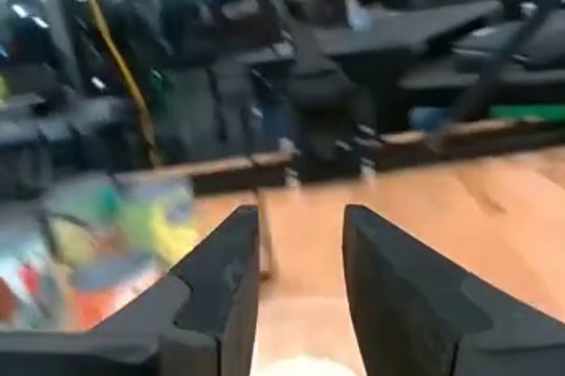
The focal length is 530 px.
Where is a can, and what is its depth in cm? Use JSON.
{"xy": [112, 281], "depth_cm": 35.6}
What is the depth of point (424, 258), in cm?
8.0
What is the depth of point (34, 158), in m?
2.979
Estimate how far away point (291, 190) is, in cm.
75.2
